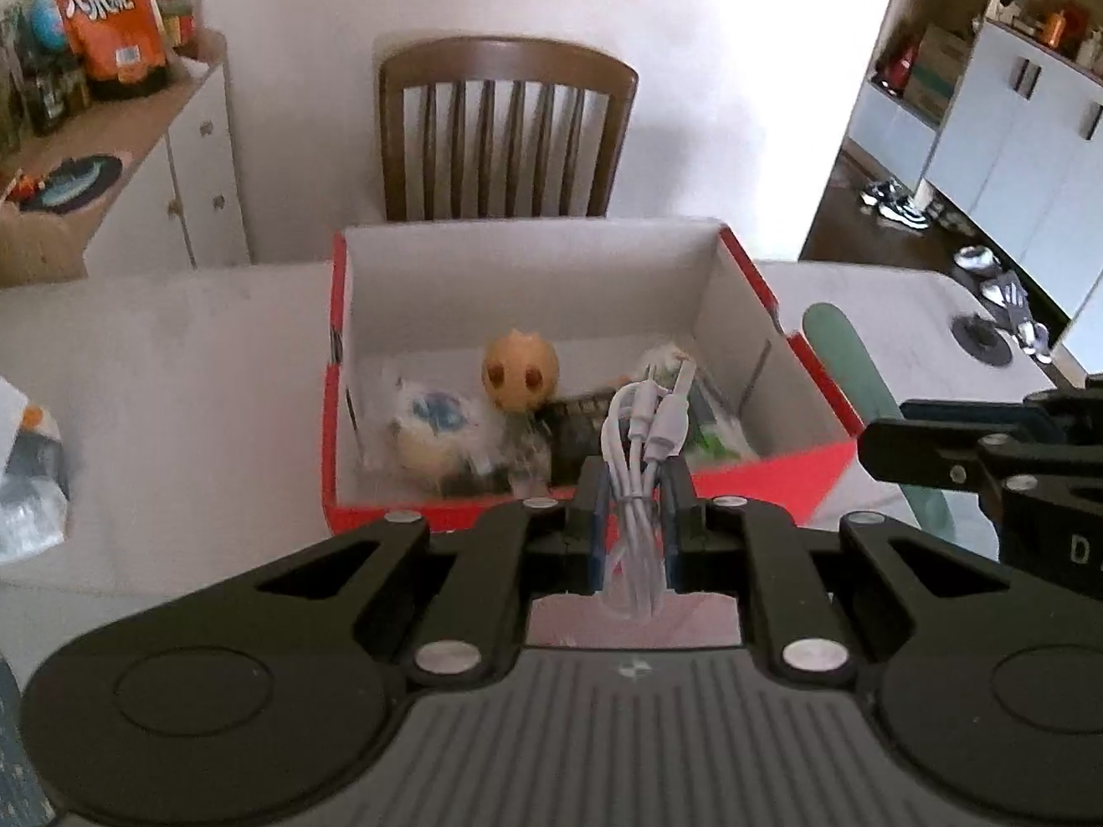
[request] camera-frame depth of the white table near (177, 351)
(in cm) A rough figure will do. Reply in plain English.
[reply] About 40 centimetres from the camera.
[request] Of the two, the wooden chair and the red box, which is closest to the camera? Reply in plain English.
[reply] The closer one is the red box.
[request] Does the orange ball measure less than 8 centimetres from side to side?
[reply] Yes.
